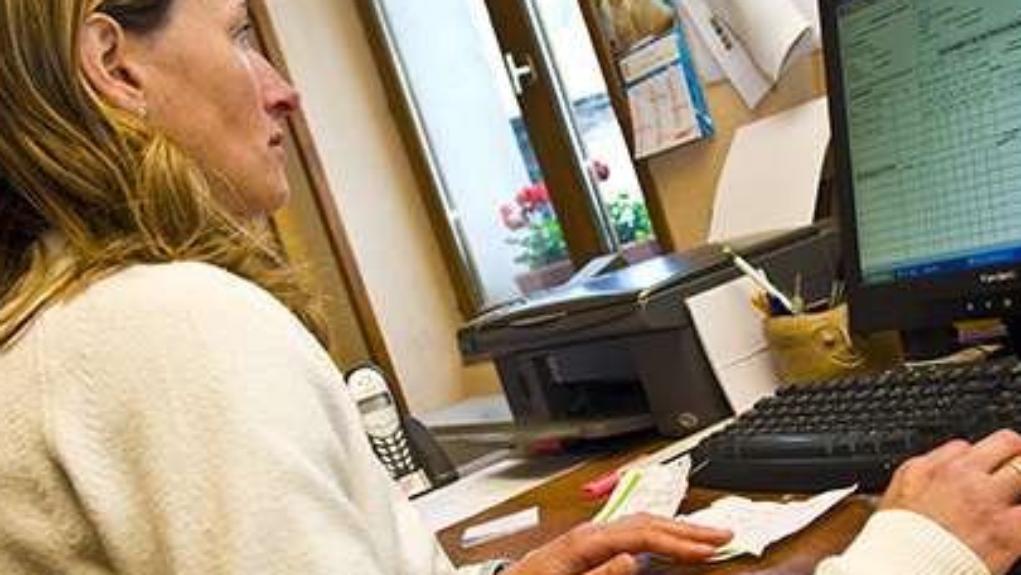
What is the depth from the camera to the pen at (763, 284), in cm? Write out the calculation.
Opposite edges: (725, 249), (791, 314)
Actual span across the line of sight ~ 10.5 cm
Span in the image = sqrt((791 - 725)**2 + (314 - 249)**2) = 93 px
Focal length ~ 1130 px
Distance = focal length * actual span / span in the image = 1130 * 10.5 / 93 = 127.6 cm
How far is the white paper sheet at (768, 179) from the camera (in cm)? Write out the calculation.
Opposite edges: (825, 97), (708, 241)
Actual span across the line of sight ~ 24.9 cm
Span in the image = sqrt((825 - 708)**2 + (241 - 97)**2) = 186 px
Distance = focal length * actual span / span in the image = 1130 * 24.9 / 186 = 151.3 cm
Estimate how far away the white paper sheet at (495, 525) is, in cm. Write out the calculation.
Opposite edges: (460, 541), (540, 515)
Actual span across the line of sight ~ 8.8 cm
Span in the image = sqrt((540 - 460)**2 + (541 - 515)**2) = 84 px
Distance = focal length * actual span / span in the image = 1130 * 8.8 / 84 = 118.4 cm
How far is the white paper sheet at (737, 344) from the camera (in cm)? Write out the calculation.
Opposite edges: (718, 285), (760, 399)
Actual span across the line of sight ~ 13.5 cm
Span in the image = sqrt((760 - 718)**2 + (399 - 285)**2) = 121 px
Distance = focal length * actual span / span in the image = 1130 * 13.5 / 121 = 126.1 cm
